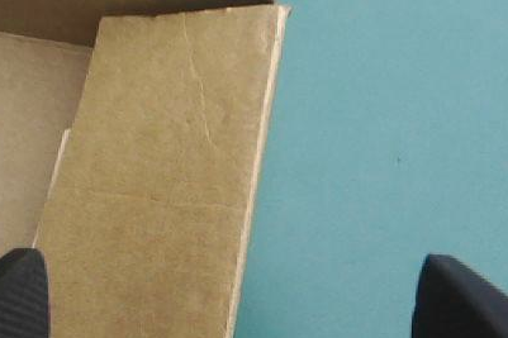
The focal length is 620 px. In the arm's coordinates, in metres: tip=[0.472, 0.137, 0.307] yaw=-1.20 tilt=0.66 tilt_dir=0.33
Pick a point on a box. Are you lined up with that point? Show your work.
Box: at (22, 96)
Where the gripper would land if lowered vertically: (217, 309)
Gap right in the picture ~ -0.112 m
Gap up in the picture ~ 0.118 m
Picture right, in the arm's axes = (cos(yaw), sin(yaw)) = (cos(-1.20), sin(-1.20)) = (0.362, -0.932)
Picture up, in the arm's axes = (-sin(yaw), cos(yaw)) = (0.932, 0.362)
Move = gap right * picture right + gap up * picture up = -0.112 * (0.362, -0.932) + 0.118 * (0.932, 0.362) = (0.069, 0.147) m
New position = tip + move = (0.472, 0.137) + (0.069, 0.147) = (0.541, 0.284) m
Length of the move = sqrt(0.069**2 + 0.147**2) = 0.162 m
Lined up (within 0.02 m)? 0.162 >= 0.02, so no
